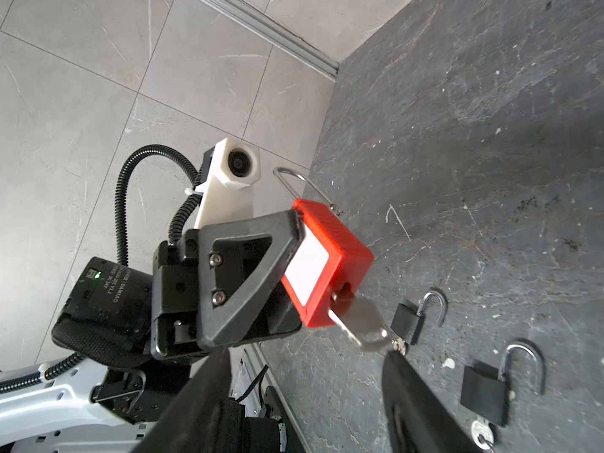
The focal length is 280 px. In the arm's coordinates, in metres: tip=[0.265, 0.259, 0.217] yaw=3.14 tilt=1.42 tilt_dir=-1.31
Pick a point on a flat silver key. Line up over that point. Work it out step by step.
Flat silver key: at (359, 323)
Spot straight below the gripper: (603, 424)
Gap right in the image ≈ 0.006 m (measured parallel to the ground, though from here the point appears left of the landing spot)
Gap up in the image ≈ 0.014 m
Image right, in the arm's axes = (cos(yaw), sin(yaw)) = (cos(3.14), sin(3.14)) = (-1.000, 0.002)
Image up, in the arm's axes = (-sin(yaw), cos(yaw)) = (-0.002, -1.000)
Move = gap right × image right + gap up × image up = 0.006 × (-1.000, 0.002) + 0.014 × (-0.002, -1.000) = (-0.006, -0.014) m
New position = tip + move = (0.265, 0.259) + (-0.006, -0.014) = (0.259, 0.245) m
Distance to move = √((-0.006)² + (-0.014)²) = 0.015 m
Lined up already (within 0.02 m)? 0.015 < 0.02, so yes
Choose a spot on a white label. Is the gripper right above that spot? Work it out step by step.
White label: at (308, 269)
Spot straight below the gripper: (603, 424)
Gap right in the image ≈ -0.005 m
Gap up in the image ≈ 0.038 m
Image right, in the arm's axes = (cos(yaw), sin(yaw)) = (cos(3.14), sin(3.14)) = (-1.000, 0.002)
Image up, in the arm's axes = (-sin(yaw), cos(yaw)) = (-0.002, -1.000)
Move = gap right × image right + gap up × image up = -0.005 × (-1.000, 0.002) + 0.038 × (-0.002, -1.000) = (0.005, -0.038) m
New position = tip + move = (0.265, 0.259) + (0.005, -0.038) = (0.270, 0.221) m
Distance to move = √(0.005² + (-0.038)²) = 0.038 m
Lined up (within 0.02 m)? 0.038 ≥ 0.02, so no
